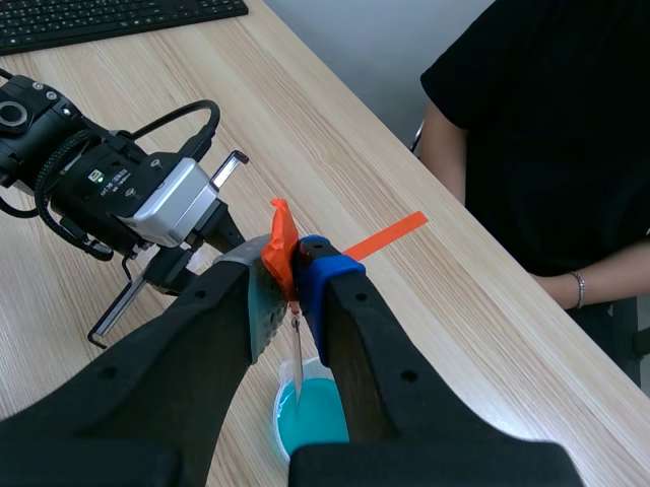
Of the keyboard near <103, 20> and the blue liquid near <310, 420>, the more remote from the camera is the keyboard.
From the lens, the spot at <475, 211> is about 28 inches away.
Measured from the camera, the spot at <608, 342> is 27 inches away.
The camera is separated from the strip near <386, 235> by 20 inches.
In this photo, of the spot at <45, 302> and the spot at <406, 151>, the more distant one is the spot at <406, 151>.
